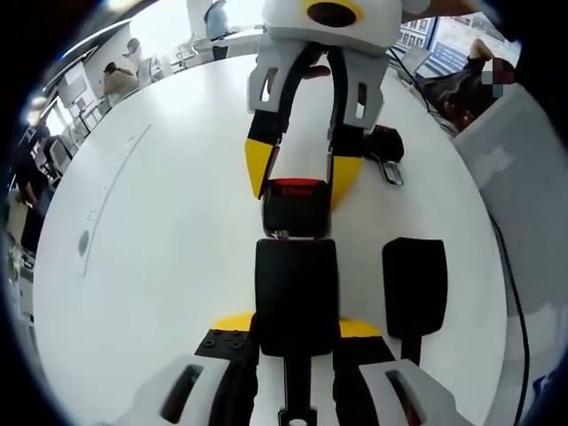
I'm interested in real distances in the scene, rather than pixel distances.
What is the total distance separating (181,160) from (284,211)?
5.98 inches

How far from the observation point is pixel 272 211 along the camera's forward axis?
0.136 meters

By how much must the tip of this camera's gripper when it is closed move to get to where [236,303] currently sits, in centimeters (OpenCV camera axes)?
(-4.4, -0.3, 1.0)

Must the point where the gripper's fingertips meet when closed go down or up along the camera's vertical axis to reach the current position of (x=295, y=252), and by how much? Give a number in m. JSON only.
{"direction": "up", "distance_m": 0.044}

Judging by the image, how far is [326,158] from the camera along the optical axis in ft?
0.603

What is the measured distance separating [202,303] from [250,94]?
0.160 meters

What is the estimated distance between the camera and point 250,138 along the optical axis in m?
0.125

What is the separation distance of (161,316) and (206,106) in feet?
0.981

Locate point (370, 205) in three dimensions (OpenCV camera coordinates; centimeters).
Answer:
(7.2, -2.0, 16.1)

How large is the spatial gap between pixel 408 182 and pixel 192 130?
283 millimetres

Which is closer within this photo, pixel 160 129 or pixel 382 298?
pixel 382 298

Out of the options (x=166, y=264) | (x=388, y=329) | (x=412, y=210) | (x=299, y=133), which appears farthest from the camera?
(x=299, y=133)

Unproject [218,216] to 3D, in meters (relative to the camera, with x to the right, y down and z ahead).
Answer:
(-0.063, -0.009, 0.154)

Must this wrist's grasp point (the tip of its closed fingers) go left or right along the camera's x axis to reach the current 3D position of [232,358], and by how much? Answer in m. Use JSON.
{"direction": "left", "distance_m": 0.028}

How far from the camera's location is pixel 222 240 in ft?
0.477

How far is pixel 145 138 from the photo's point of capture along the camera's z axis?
0.214 m

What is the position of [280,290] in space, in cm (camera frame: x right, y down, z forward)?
(-0.7, 3.4, 9.8)

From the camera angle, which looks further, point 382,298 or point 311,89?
point 311,89

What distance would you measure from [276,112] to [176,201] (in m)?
0.127

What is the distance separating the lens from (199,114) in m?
0.228

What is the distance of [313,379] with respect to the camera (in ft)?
0.334

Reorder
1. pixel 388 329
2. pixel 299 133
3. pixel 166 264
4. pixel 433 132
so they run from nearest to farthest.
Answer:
pixel 388 329
pixel 166 264
pixel 299 133
pixel 433 132

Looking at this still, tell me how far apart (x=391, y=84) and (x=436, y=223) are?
385mm

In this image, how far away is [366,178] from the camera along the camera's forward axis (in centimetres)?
17.4

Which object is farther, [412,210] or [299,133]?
[299,133]

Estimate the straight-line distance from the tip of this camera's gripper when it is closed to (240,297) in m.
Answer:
0.044

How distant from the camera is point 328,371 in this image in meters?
0.104
